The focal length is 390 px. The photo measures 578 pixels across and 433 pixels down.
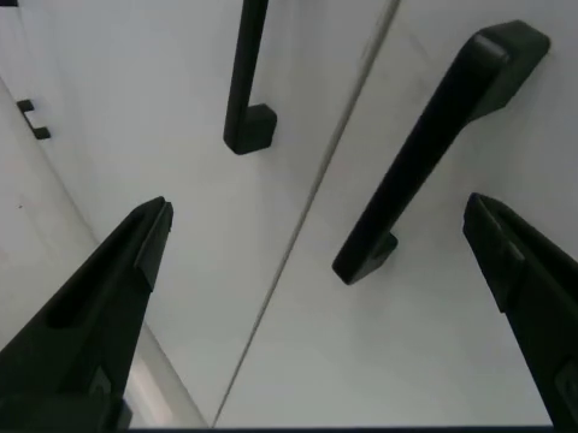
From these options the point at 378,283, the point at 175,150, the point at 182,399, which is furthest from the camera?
the point at 182,399

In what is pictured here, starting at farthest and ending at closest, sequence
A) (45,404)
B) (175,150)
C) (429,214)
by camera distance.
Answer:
(175,150)
(429,214)
(45,404)

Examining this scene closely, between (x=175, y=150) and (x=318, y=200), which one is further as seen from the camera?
(x=175, y=150)

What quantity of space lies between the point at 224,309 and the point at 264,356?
58 mm

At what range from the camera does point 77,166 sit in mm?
704

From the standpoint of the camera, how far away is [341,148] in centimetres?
16.2

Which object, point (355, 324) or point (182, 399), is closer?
point (355, 324)

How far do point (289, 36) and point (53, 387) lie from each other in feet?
0.477

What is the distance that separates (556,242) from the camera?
109 mm

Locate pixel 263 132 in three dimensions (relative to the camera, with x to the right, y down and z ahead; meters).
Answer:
(-0.013, -0.040, 0.187)

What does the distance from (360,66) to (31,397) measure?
0.431 feet

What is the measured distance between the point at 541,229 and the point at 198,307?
35.1 centimetres

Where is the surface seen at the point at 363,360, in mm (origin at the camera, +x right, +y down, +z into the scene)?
(38, 75, 204)

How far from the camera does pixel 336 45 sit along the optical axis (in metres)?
0.144

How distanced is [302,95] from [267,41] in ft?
0.097

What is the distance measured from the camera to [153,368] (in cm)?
64.6

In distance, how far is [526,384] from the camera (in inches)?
5.25

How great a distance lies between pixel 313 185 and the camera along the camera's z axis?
0.185m

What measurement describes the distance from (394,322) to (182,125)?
19.2 centimetres

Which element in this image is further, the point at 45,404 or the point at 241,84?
the point at 241,84

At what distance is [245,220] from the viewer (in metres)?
0.251

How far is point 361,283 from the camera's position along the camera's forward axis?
181 millimetres

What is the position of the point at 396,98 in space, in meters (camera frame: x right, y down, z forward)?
(0.036, -0.040, 0.133)
